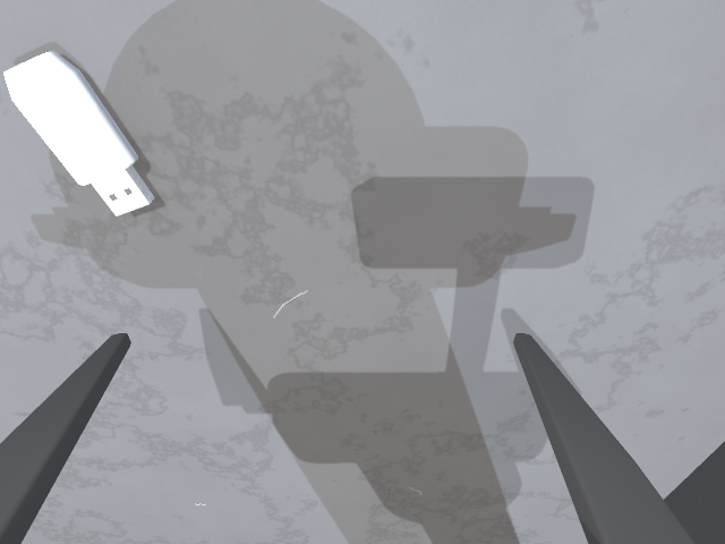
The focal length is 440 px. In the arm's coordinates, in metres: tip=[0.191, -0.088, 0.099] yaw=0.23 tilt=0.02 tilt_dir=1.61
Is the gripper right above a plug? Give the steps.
Plug: at (78, 129)
Where the gripper would land: (329, 263)
Offset right in the image ≈ -0.064 m
Offset up in the image ≈ 0.049 m
Image right, in the arm's axes = (cos(yaw), sin(yaw)) = (cos(0.23), sin(0.23)) = (0.974, 0.228)
Image up, in the arm's axes = (-sin(yaw), cos(yaw)) = (-0.228, 0.974)
Move = offset right × image right + offset up × image up = -0.064 × (0.974, 0.228) + 0.049 × (-0.228, 0.974) = (-0.074, 0.033) m
New position = tip + move = (0.191, -0.088) + (-0.074, 0.033) = (0.117, -0.055) m
Length of the move = √((-0.074)² + 0.033²) = 0.081 m
Lined up (within 0.02 m)? 0.081 ≥ 0.02, so no
